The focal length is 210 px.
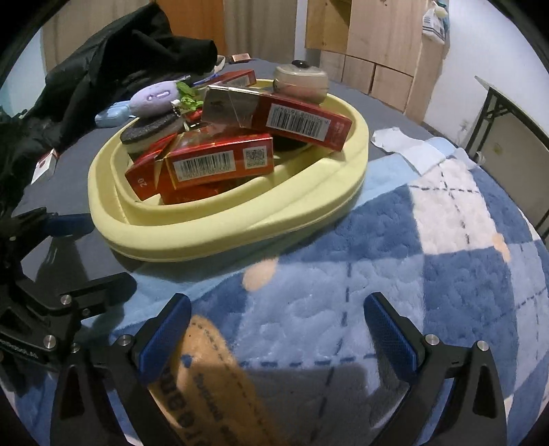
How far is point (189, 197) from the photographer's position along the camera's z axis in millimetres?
147

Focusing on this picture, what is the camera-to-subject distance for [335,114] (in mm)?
122

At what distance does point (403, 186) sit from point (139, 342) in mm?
221

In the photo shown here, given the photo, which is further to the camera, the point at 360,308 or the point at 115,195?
the point at 115,195

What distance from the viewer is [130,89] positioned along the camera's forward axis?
29.6 centimetres

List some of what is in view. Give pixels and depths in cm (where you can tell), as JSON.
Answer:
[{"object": "blue checked blanket", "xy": [429, 274], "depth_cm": 12.0}, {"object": "pale yellow tray", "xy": [220, 233], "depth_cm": 10.9}, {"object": "small box", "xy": [44, 164]}, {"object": "white cloth", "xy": [408, 148], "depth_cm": 19.9}, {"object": "cream round case", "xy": [301, 81], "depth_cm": 14.7}]

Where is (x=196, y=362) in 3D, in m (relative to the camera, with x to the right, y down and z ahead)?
(-0.043, 0.070, 0.098)

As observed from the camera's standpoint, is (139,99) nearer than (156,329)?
No

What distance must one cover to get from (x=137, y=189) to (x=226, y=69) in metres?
0.499

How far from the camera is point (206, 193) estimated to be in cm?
14.7

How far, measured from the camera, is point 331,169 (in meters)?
0.134

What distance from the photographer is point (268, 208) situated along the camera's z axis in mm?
121

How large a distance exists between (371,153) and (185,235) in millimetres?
193

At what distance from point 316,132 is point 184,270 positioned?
0.129m

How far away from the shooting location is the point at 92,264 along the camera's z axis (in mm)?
135

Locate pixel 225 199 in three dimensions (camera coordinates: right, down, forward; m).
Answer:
(-0.031, -0.024, 0.130)

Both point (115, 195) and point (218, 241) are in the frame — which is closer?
point (218, 241)

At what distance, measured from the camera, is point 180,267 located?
0.429 feet
